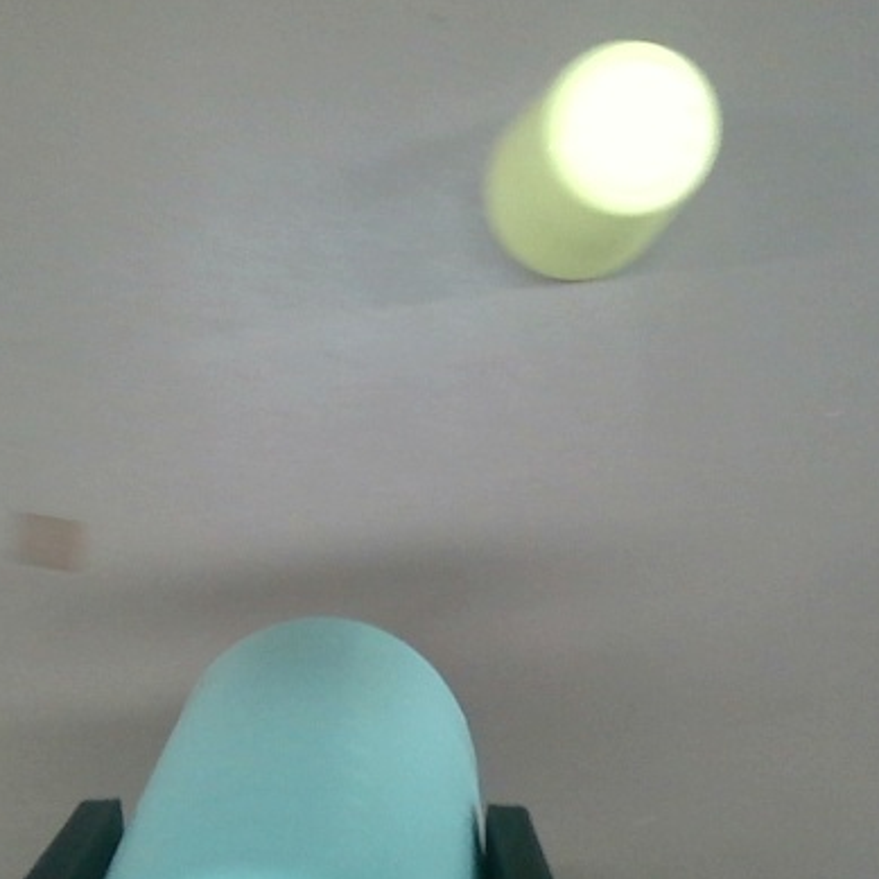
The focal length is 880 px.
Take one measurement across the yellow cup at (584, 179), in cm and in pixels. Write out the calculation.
Physical span ≈ 9.7 cm
Edges: (514, 253), (694, 66)
Apparent span = √((694 - 514)² + (253 - 66)²) = 260 px
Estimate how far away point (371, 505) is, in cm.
38.7
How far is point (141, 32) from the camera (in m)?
0.362
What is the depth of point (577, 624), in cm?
39.3
